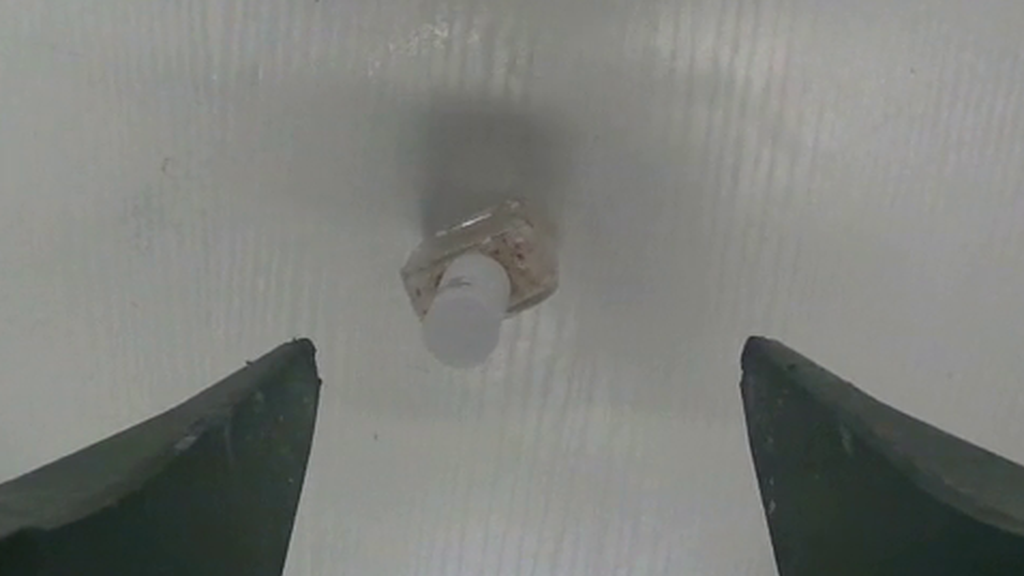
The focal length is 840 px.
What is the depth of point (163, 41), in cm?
22.4
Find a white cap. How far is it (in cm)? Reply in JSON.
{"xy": [470, 305], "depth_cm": 17.2}
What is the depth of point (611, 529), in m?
0.25
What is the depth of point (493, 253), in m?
0.20
